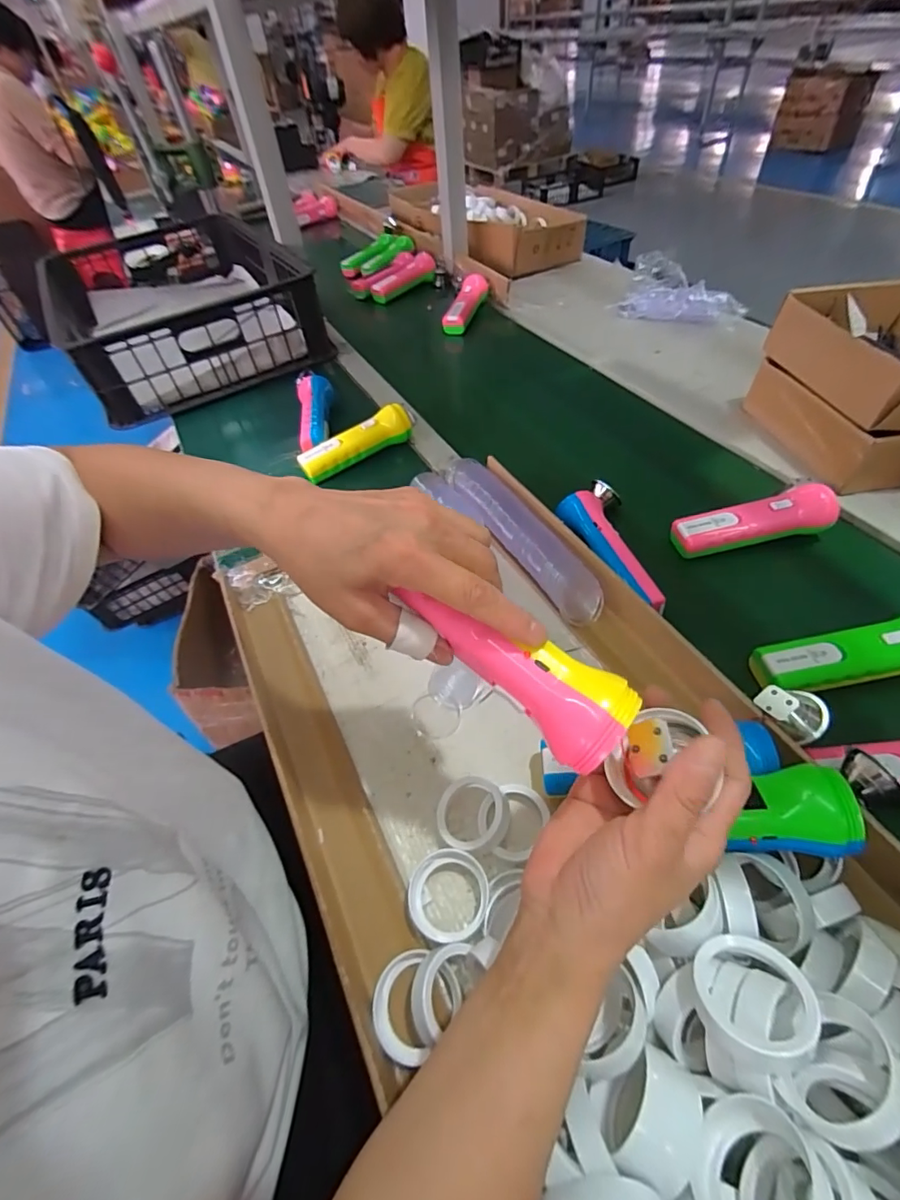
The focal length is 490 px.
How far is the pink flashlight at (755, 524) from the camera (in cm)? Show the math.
Endpoints: (669, 536), (839, 502)
Real size ~ 18.6 cm
Apparent size = sqrt((839 - 669)**2 + (536 - 502)**2) = 173 px
Depth = focal length * real size / apparent size = 490 * 18.6 / 173 = 52.7 cm
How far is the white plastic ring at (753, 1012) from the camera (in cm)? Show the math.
Endpoints: (756, 939), (756, 1074)
Real size ~ 6.7 cm
Apparent size = 1074 - 939 = 135 px
Depth = focal length * real size / apparent size = 490 * 6.7 / 135 = 24.3 cm
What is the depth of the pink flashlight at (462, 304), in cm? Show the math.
Endpoints: (481, 274), (448, 335)
Real size ~ 13.6 cm
Apparent size = sqrt((481 - 448)**2 + (335 - 274)**2) = 69 px
Depth = focal length * real size / apparent size = 490 * 13.6 / 69 = 96.6 cm
